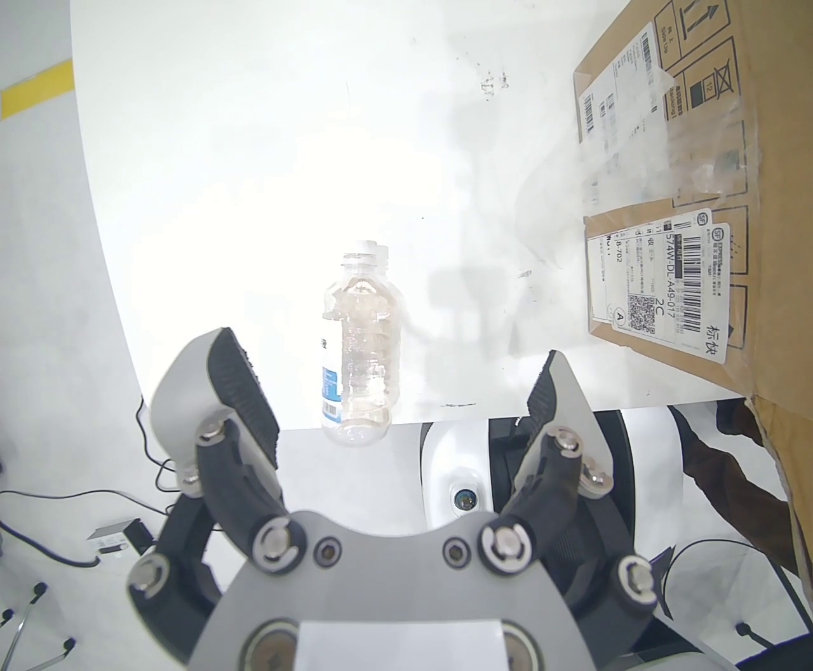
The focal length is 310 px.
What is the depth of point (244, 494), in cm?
6.9
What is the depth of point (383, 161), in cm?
27.6
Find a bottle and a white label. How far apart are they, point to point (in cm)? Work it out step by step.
Bottle: pixel (359, 320), depth ≈ 26.8 cm
White label: pixel (331, 329), depth ≈ 25.6 cm
Gap across the image ≈ 2.4 cm
Depth gap = 26.8 − 25.6 = 1.2 cm
Straight-line distance = √(gap across the image² + depth gap²) = √(2.4² + 1.2²) = 2.7 cm
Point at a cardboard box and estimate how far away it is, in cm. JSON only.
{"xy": [707, 94], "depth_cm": 13.7}
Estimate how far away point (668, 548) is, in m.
0.66
